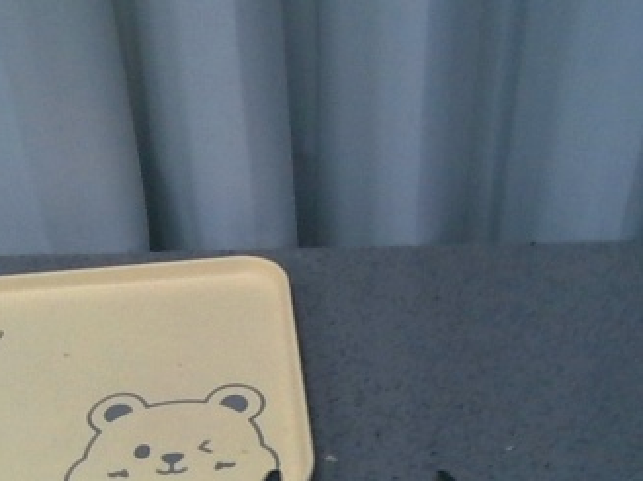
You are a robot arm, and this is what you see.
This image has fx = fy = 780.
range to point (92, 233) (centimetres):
57.6
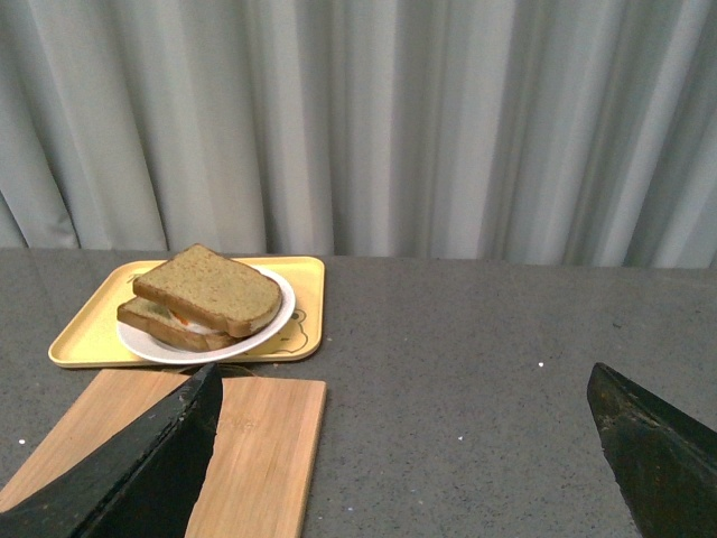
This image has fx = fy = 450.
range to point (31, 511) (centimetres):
6.0
